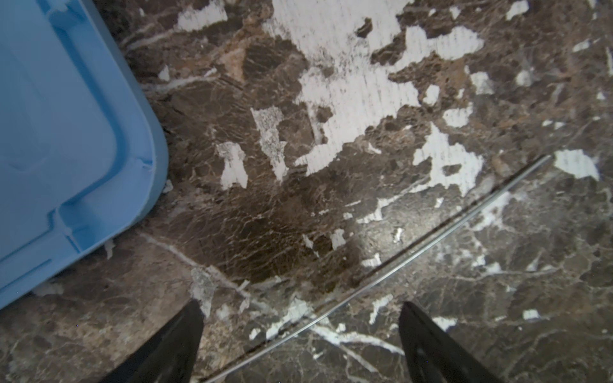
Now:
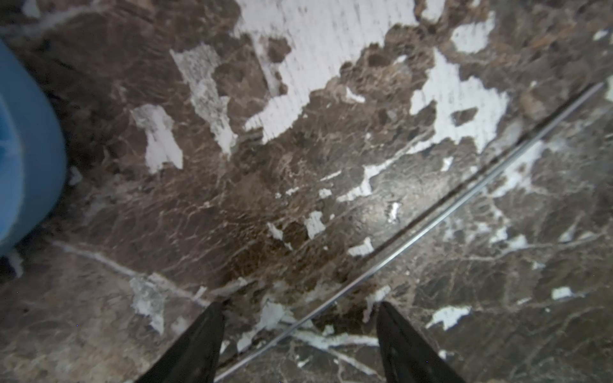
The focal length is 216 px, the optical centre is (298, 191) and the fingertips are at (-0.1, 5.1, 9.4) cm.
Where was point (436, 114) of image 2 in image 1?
[431, 166]
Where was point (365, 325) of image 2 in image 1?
[371, 326]
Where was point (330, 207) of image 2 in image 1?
[350, 227]
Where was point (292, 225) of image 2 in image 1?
[321, 237]
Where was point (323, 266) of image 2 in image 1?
[342, 273]
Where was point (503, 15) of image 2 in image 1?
[478, 105]
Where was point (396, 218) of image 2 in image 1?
[400, 239]
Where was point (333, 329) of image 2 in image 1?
[344, 327]
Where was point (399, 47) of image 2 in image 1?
[407, 119]
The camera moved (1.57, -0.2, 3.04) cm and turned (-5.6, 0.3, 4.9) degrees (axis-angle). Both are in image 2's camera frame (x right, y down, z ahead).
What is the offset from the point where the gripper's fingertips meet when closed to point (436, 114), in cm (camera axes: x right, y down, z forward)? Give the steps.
Match in image 1: (431, 166)
Lens distortion: small, but non-square pixels can throw off triangulation
Depth ≈ 8.2 cm
Right of the camera ≈ 5.2 cm
Down from the camera ≈ -2.7 cm
Offset = (right, down, depth) - fingertips = (5.2, -2.7, 8.2) - (-0.1, 5.1, 9.4) = (5.3, -7.8, -1.2) cm
Is that point where the fingertips would close? no
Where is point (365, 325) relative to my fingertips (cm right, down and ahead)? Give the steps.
Match in image 1: (371, 326)
Lens distortion: small
Corrected for the turn = (371, 326) rotated by (5.6, -0.3, -4.9) degrees = (376, 292)
Disparity in y = 292 - 325 = -33 px
Pixels from centre = 292 - 191 = 101 px
Depth = (focal length · move down - pixels from centre · move ahead) / disparity = (216 · (-0.2) - 101 · 3.04) / (-33) = (-43.2 - 307.04) / (-33) = -350.24 / (-33) = 10.6 cm
Right of the camera ≈ 3.3 cm
Down from the camera ≈ 6.2 cm
Offset = (right, down, depth) - fingertips = (3.3, 6.2, 10.6) - (-0.1, 5.1, 9.4) = (3.4, 1.1, 1.2) cm
Is that point where the fingertips would close? maybe
